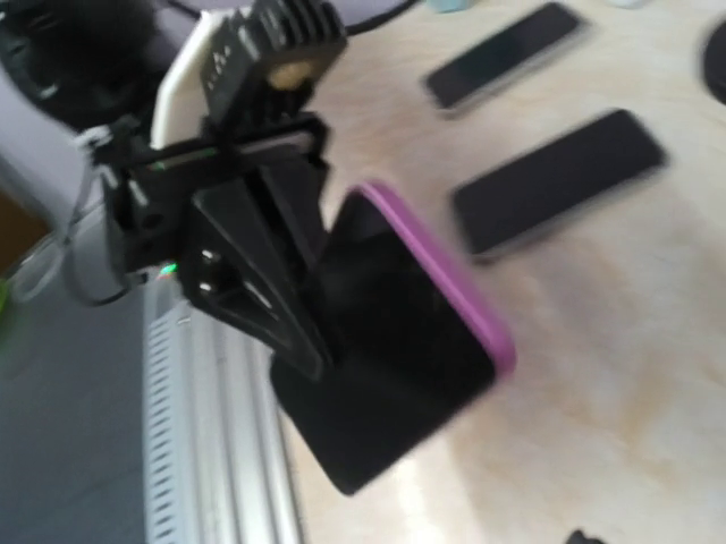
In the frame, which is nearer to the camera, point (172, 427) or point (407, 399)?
point (407, 399)

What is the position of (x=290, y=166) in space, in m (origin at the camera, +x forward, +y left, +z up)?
(0.228, 0.027, 0.042)

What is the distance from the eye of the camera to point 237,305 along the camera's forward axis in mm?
236

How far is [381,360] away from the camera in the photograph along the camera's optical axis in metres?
0.18

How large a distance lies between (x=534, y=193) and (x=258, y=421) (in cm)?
25.3

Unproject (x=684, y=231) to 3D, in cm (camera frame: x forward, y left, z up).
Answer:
(31.9, -19.6, 2.4)

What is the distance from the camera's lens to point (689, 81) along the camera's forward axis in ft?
1.23

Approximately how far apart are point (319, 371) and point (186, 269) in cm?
7.4

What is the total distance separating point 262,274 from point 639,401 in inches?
8.20

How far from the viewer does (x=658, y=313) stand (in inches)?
11.88

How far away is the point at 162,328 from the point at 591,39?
0.46m

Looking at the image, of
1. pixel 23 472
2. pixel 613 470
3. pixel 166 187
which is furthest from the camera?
pixel 23 472

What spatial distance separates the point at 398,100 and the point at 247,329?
1.216 ft

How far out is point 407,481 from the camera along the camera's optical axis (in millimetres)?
327

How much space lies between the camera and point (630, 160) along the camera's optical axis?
35.7cm

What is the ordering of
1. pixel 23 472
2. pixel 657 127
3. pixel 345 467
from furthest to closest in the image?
pixel 23 472 > pixel 657 127 > pixel 345 467

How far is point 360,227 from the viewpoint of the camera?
167 millimetres

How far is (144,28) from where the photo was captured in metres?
0.24

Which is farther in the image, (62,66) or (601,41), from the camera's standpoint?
(601,41)

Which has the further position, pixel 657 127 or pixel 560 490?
pixel 657 127

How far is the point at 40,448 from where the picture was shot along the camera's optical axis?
0.53m

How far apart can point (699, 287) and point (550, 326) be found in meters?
0.09

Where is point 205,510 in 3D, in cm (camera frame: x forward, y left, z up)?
(38.6, 10.8, -16.9)
